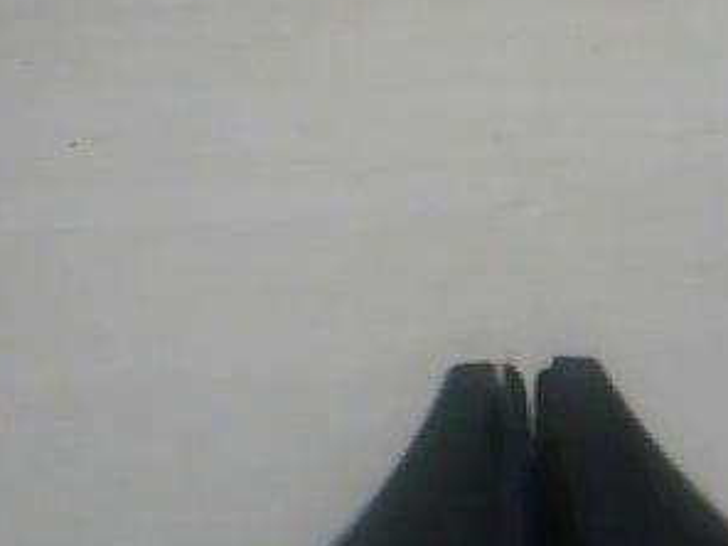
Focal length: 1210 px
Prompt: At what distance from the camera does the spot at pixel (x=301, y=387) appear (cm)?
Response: 37 cm.

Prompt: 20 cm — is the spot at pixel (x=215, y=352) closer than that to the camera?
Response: No.

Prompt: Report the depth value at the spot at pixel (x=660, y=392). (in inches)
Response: It's 14 in away.

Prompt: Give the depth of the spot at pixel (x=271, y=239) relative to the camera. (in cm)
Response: I'd estimate 42 cm.

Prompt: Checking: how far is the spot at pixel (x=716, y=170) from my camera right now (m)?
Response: It's 0.44 m away.

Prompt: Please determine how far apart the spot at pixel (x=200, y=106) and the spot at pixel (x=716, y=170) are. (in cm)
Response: I'd say 20 cm.

